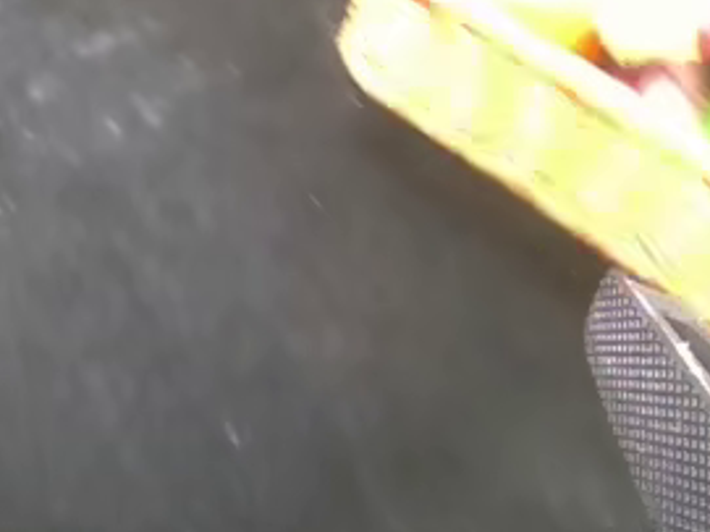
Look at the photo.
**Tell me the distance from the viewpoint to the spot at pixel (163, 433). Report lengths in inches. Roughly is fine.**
11 inches.

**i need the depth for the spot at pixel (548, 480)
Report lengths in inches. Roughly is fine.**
11 inches.

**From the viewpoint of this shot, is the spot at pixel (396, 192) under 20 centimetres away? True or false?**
False.

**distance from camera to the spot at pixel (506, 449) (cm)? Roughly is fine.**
29 centimetres.

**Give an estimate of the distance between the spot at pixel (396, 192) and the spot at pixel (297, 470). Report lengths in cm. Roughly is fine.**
12 centimetres.

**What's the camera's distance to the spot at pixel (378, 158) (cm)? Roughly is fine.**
35 centimetres.

